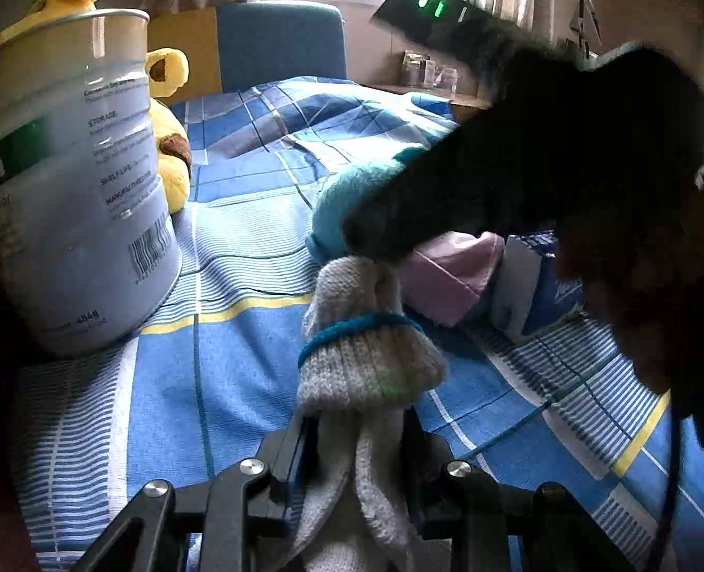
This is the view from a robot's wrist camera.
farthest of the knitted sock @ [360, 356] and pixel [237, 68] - Pixel [237, 68].
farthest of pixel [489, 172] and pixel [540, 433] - Pixel [540, 433].
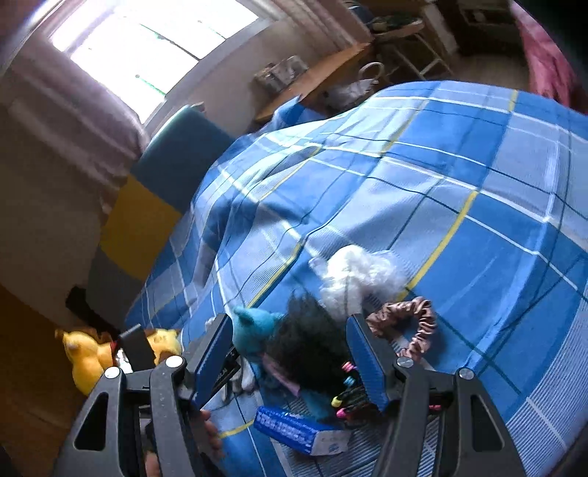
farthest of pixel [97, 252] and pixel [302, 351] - Pixel [97, 252].
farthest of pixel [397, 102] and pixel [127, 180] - Pixel [127, 180].
